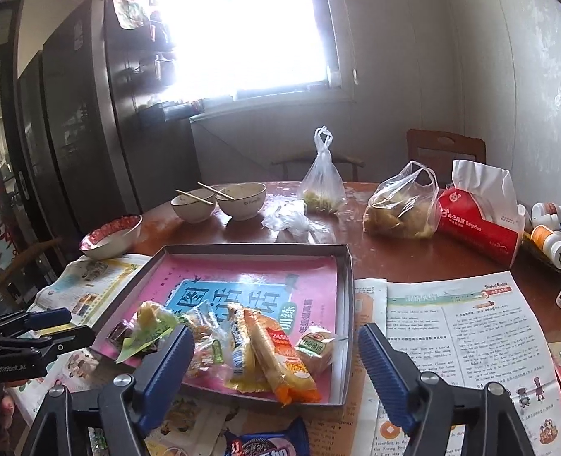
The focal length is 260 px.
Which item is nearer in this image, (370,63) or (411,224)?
(411,224)

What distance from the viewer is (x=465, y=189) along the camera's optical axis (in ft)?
1.222

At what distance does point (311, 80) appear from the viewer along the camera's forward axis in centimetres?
121.5

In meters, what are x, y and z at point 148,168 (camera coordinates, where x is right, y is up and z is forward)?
(-0.593, 0.285, 1.028)

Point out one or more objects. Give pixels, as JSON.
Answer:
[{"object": "tray", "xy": [349, 301]}]

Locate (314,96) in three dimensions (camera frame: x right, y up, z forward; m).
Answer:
(0.173, 0.685, 1.186)

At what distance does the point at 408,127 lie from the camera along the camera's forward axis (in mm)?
1132

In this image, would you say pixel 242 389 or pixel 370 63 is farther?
pixel 370 63

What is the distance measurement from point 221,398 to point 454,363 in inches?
9.28

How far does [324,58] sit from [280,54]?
0.778 feet

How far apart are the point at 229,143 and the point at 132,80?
669mm

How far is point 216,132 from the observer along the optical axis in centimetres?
136.2

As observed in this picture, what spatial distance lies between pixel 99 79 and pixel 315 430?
46.50 inches

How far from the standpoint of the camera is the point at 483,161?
886mm

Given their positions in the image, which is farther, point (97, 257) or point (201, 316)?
point (97, 257)

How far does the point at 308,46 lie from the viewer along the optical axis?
111.7cm

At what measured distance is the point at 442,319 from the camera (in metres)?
0.247

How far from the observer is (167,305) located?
0.314 metres
